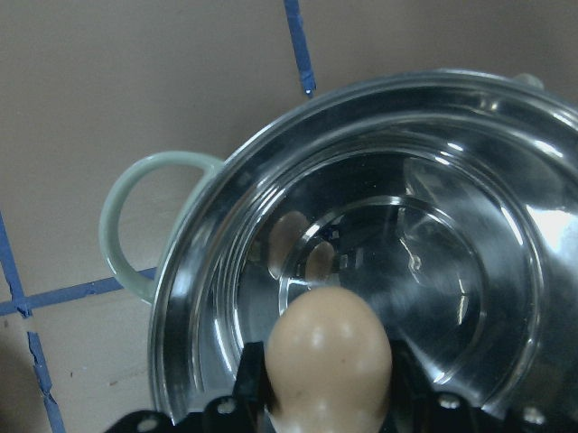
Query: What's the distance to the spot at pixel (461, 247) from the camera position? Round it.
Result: Around 26 cm.
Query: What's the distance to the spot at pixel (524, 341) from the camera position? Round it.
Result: Around 25 cm.
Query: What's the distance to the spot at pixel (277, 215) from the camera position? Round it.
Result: Around 24 cm.
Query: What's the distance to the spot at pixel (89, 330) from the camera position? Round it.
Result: Around 31 cm.
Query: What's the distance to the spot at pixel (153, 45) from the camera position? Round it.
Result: Around 29 cm.
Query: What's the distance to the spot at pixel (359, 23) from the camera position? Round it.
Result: Around 29 cm.
